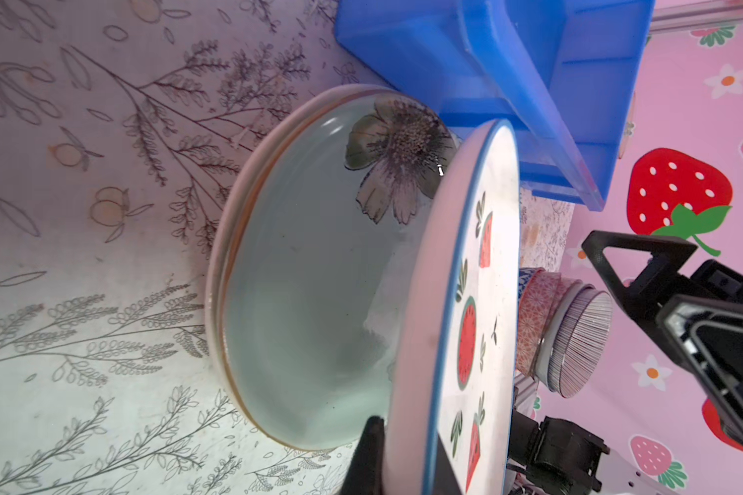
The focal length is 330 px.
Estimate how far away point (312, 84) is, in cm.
17.7
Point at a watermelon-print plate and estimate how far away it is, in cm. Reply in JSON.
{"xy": [466, 433], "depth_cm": 16.2}
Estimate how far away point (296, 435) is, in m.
0.165
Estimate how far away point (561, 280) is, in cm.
35.5
